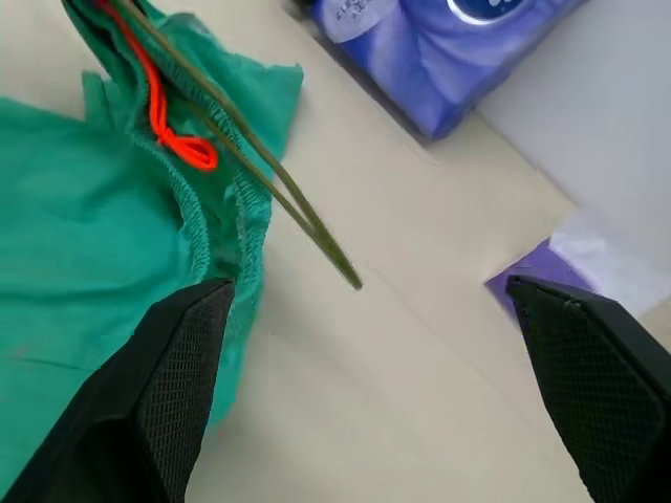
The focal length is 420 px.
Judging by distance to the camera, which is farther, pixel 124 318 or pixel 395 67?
pixel 395 67

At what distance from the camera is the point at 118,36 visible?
0.695ft

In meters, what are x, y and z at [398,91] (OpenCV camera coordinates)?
(0.084, -0.203, 0.523)

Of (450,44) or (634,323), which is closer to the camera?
(634,323)

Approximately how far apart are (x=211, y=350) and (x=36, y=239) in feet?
0.768

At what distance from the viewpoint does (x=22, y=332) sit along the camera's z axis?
0.227 m

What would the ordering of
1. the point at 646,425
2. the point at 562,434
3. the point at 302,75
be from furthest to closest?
the point at 302,75 → the point at 562,434 → the point at 646,425

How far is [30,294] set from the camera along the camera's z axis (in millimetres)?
238

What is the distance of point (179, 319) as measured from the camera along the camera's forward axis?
7.3 centimetres

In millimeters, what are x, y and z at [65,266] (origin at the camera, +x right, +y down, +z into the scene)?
(-166, 9, 256)

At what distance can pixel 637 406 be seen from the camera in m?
0.061

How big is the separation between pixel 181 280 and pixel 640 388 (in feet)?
0.885

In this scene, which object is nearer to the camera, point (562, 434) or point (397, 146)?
point (562, 434)

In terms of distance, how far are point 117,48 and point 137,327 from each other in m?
0.206

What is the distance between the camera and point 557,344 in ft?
0.272

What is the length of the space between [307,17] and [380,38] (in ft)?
0.473

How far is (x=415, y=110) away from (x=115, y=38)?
0.380m

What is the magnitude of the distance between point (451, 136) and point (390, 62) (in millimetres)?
147

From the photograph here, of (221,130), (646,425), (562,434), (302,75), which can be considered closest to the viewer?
(646,425)

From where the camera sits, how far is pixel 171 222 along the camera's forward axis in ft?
1.004

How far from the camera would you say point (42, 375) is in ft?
0.724

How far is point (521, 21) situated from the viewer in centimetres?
46.8

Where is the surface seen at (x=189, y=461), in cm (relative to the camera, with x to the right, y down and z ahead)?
(-2.5, 3.7, 7.3)
